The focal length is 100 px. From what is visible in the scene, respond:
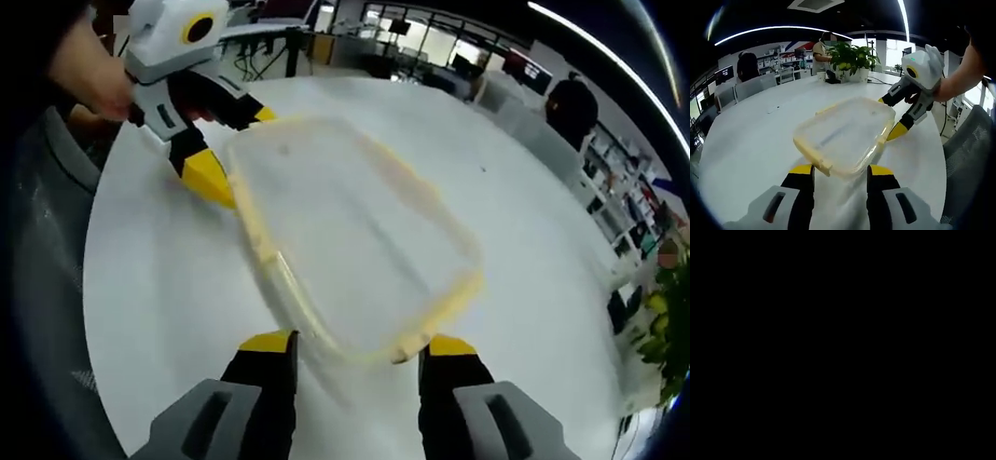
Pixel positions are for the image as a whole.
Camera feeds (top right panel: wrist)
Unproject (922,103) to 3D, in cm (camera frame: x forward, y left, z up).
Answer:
(14.4, -15.5, 3.1)

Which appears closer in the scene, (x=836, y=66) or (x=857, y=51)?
(x=857, y=51)

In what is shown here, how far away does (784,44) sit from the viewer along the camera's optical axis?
3.766 meters

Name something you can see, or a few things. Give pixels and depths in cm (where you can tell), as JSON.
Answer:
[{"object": "yellow latch", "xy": [823, 165], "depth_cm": 8.9}, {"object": "white table", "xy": [748, 144]}]

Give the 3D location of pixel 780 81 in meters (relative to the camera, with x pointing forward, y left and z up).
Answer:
(2.370, 1.717, 1.072)

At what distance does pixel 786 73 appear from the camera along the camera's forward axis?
2.426 meters

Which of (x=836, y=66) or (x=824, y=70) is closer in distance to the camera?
(x=836, y=66)

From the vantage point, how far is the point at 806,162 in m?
0.165

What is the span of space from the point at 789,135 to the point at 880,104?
8.88 inches

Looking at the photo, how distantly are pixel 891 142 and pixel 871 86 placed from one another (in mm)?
517

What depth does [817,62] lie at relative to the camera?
1.350m

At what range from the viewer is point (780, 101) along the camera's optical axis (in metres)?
0.421

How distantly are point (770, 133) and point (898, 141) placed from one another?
0.329 metres

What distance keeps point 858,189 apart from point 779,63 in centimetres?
486.6

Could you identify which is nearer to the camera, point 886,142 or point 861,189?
point 861,189

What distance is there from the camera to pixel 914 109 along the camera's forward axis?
15.4 cm

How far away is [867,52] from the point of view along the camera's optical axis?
58.2 cm

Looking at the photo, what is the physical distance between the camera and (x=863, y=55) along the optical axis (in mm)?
587
